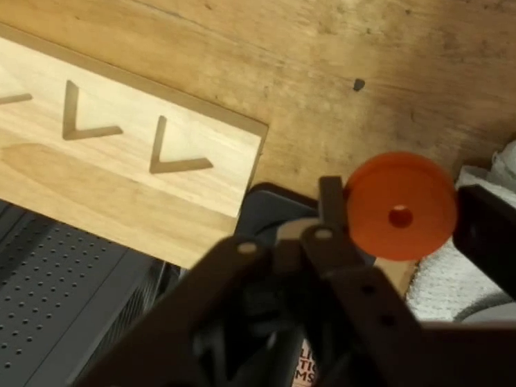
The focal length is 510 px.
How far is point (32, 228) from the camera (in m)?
0.98
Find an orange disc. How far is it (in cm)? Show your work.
Pixel: (399, 183)
Opposite edges: (401, 151), (401, 261)
Size in the image = 261 − 151 = 110 px
Actual size ≈ 3.5 cm
Distance = focal length × actual size ÷ size in the image = 510 × 3.5 ÷ 110 = 16.2 cm
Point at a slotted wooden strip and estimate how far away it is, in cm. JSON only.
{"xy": [45, 90], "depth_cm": 25.1}
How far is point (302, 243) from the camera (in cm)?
12.4
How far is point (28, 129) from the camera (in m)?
0.26
